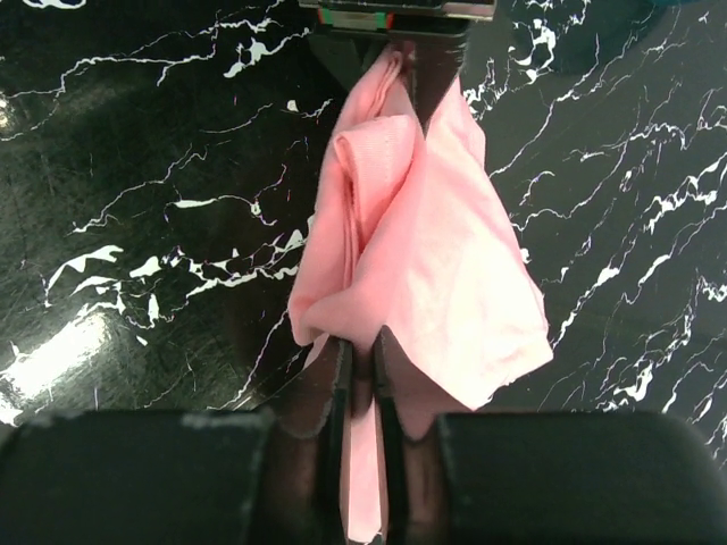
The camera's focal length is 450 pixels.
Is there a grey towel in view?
no
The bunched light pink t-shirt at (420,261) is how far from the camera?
approximately 234 mm
